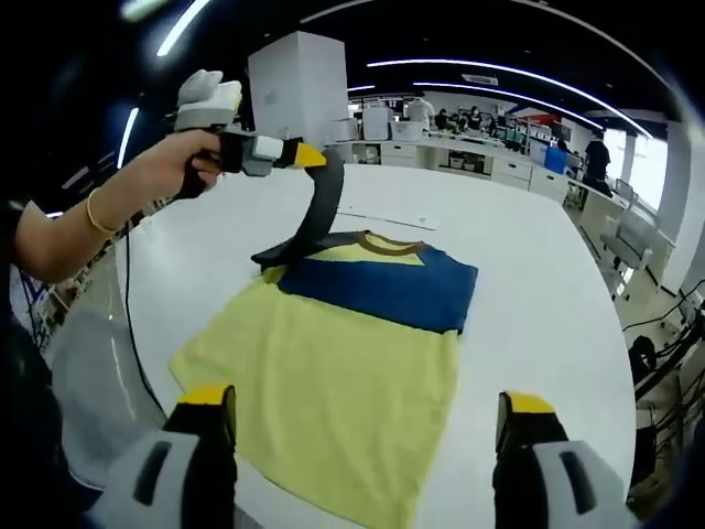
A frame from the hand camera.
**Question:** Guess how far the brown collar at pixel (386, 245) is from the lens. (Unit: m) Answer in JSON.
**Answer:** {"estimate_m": 0.44}

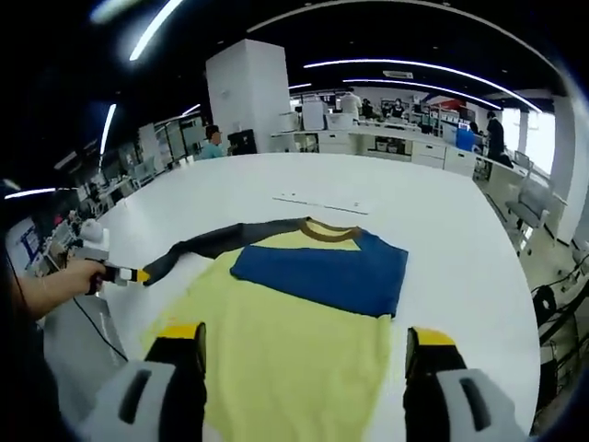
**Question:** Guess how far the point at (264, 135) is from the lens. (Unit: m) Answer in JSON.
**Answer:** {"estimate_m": 2.51}

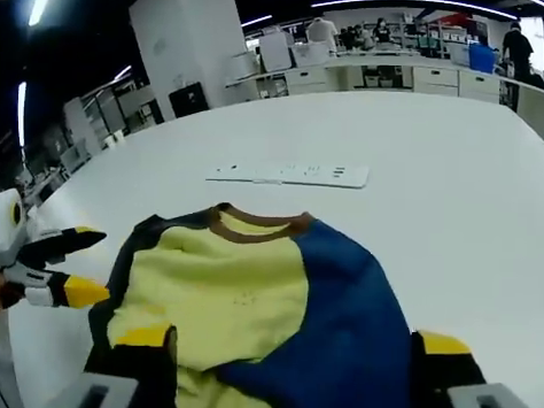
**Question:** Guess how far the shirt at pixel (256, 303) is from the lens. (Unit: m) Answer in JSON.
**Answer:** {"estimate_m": 0.20}

